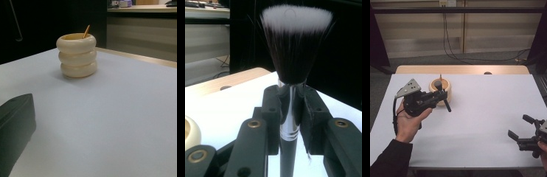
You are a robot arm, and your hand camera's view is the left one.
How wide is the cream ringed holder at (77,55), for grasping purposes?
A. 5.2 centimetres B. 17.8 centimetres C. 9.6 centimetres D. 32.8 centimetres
C
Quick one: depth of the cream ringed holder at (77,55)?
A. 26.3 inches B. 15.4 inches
B
